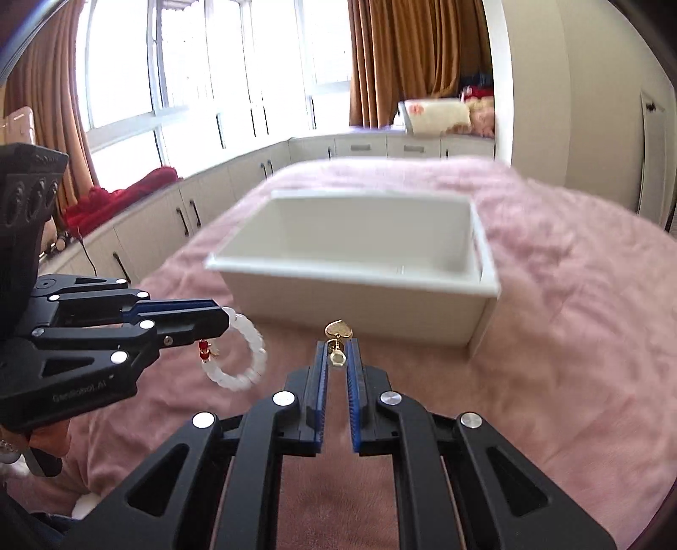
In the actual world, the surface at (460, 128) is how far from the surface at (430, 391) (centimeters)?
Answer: 166.6cm
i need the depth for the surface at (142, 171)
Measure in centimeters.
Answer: 119.6cm
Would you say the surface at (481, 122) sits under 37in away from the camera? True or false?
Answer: False
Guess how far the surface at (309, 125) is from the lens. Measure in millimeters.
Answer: 2096mm
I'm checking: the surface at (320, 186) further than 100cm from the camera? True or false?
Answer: False
